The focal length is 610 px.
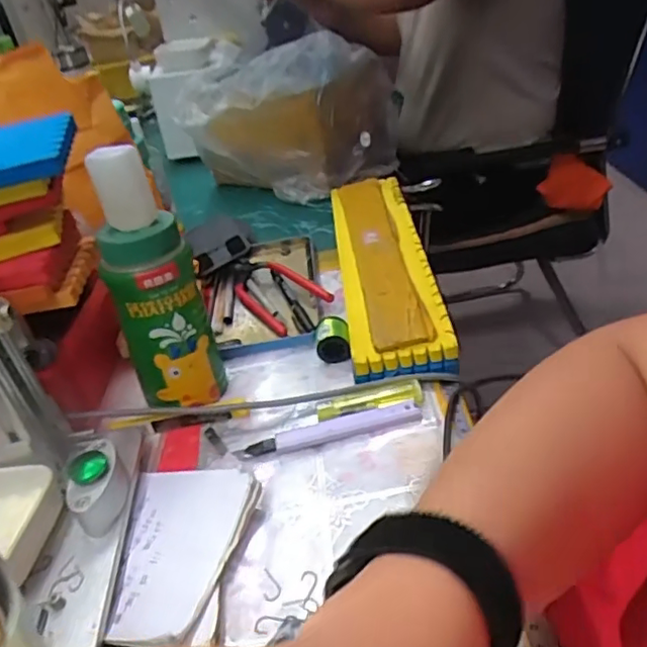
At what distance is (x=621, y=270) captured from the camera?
1483 mm

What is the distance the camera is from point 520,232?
3.632ft

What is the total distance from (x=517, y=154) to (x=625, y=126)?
1.339 ft

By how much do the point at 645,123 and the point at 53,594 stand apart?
1370mm

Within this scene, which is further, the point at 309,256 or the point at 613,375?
the point at 309,256

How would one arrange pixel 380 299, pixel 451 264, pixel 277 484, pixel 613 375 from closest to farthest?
1. pixel 613 375
2. pixel 277 484
3. pixel 380 299
4. pixel 451 264

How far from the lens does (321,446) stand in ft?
1.393

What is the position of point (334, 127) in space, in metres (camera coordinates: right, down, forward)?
(0.012, -0.230, 0.717)

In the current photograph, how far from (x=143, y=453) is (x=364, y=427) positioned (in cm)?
16.4

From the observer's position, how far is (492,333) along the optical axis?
1.530 metres

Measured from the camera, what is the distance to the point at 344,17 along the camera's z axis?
0.878 meters

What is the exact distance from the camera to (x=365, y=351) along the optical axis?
0.467 m

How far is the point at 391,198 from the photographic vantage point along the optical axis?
0.658 meters

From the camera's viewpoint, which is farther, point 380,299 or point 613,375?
point 380,299

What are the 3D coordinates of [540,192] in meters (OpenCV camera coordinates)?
(0.384, -0.232, 1.082)

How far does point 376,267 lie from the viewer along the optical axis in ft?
1.803

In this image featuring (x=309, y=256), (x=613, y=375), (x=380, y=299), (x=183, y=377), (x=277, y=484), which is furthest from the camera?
(x=309, y=256)

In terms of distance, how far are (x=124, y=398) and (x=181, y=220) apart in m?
0.329

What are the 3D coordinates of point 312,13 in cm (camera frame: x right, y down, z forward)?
(-1.5, -43.4, 85.4)

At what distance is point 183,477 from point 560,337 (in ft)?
4.222

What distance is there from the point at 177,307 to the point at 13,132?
0.508 ft

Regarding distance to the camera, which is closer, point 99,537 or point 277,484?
point 99,537

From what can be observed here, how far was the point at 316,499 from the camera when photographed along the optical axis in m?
0.390
